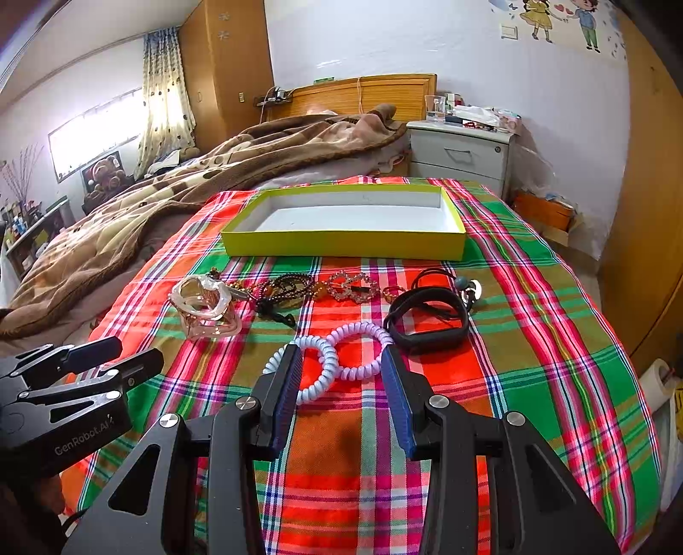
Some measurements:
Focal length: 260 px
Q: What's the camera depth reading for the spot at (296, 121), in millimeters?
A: 1315
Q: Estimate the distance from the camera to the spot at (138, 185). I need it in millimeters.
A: 1177
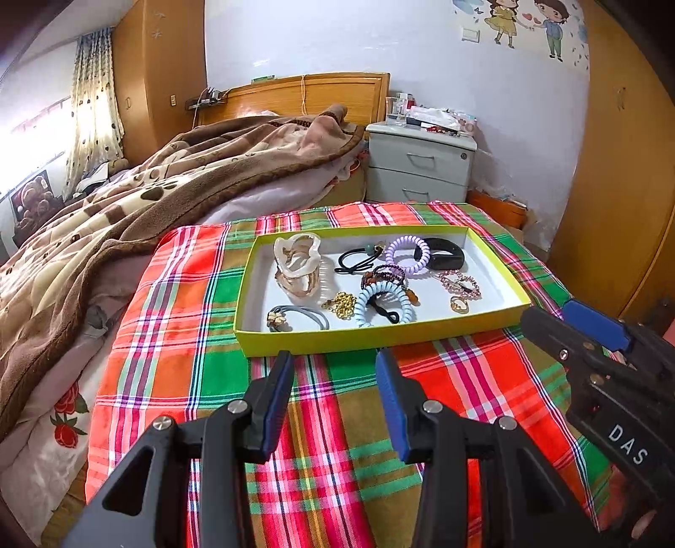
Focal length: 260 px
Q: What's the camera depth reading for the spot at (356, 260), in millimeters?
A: 304
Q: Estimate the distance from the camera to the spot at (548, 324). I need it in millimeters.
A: 96
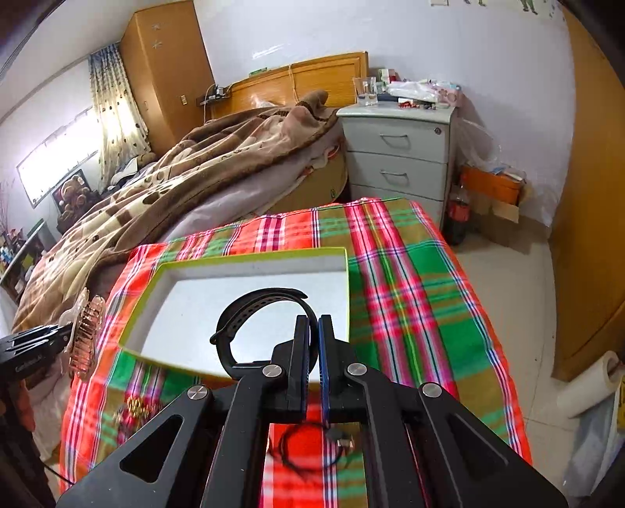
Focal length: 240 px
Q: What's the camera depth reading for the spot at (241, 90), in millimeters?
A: 1390
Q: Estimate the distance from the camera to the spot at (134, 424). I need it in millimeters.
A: 171
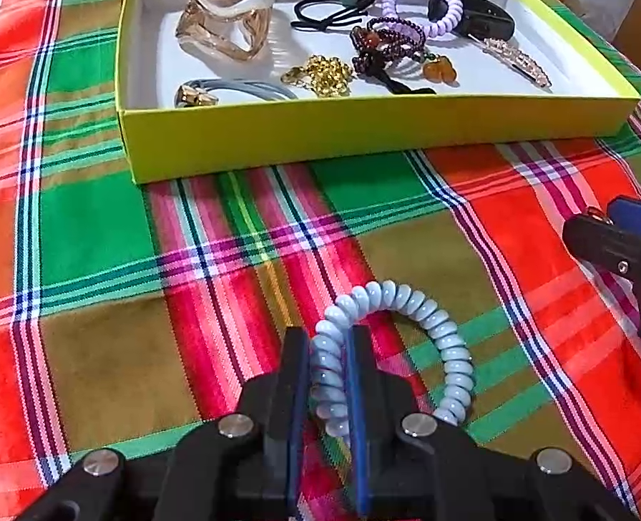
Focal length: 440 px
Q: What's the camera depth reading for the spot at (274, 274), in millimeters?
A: 143
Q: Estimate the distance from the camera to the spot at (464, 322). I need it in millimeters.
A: 146
